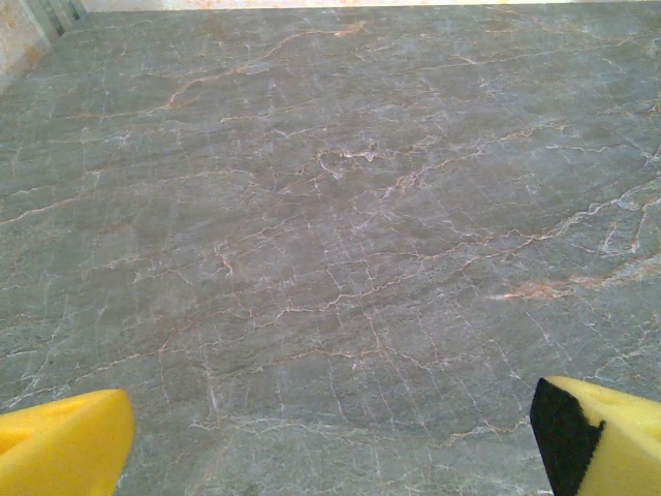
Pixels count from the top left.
Of the spot at pixel (x=452, y=469) and the spot at pixel (x=548, y=19), the more distant from the viewpoint is the spot at pixel (x=548, y=19).
Between the spot at pixel (x=532, y=94) and the spot at pixel (x=509, y=22), the one that comes first in depth is the spot at pixel (x=532, y=94).
The spot at pixel (x=235, y=126) has a depth from the camera of 28.1 centimetres.
The distance from the camera to the spot at pixel (x=328, y=259) is 20.8 centimetres.
